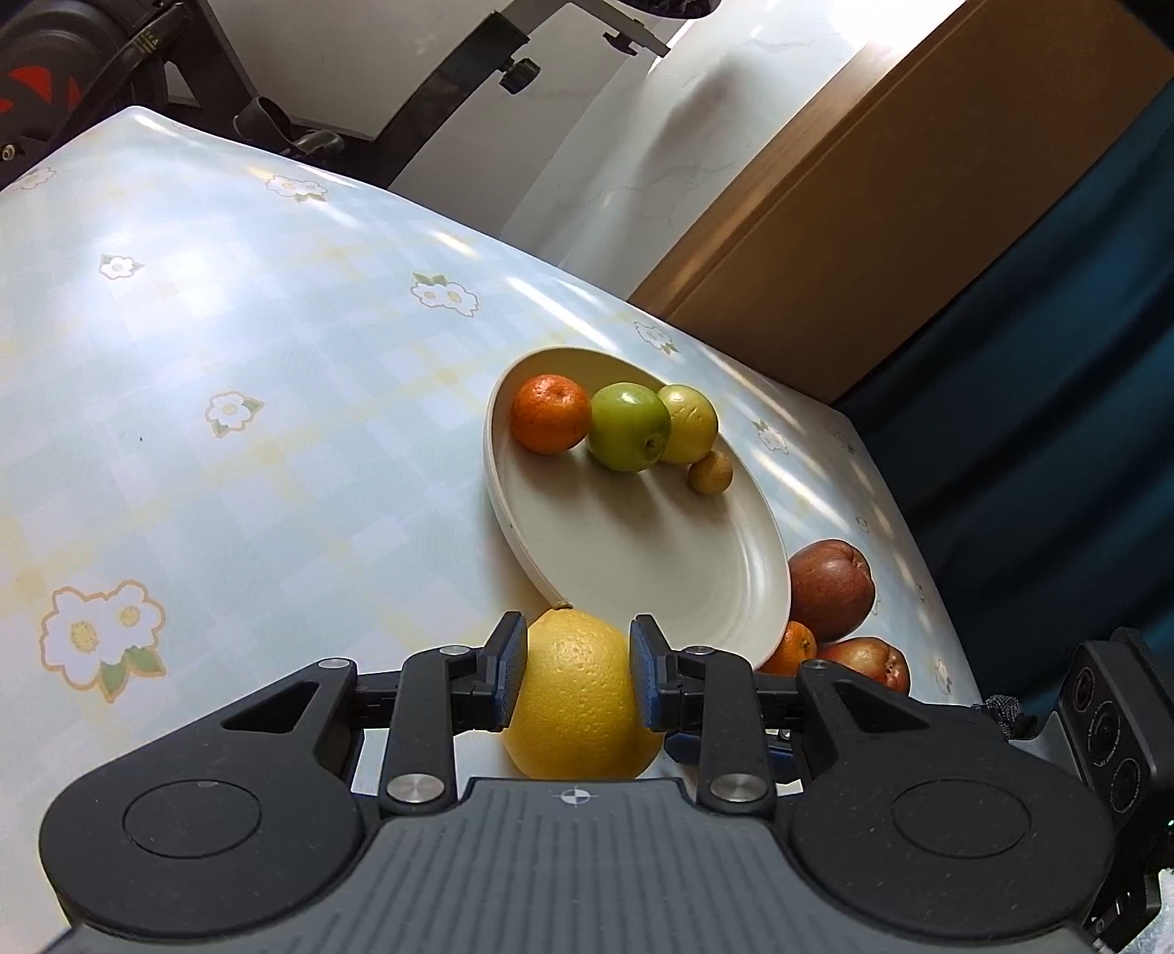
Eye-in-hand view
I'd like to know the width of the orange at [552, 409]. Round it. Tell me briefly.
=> I'd say 4 cm.
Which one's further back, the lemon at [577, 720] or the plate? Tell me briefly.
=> The plate is further.
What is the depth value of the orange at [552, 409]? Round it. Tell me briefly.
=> I'd estimate 25 cm.
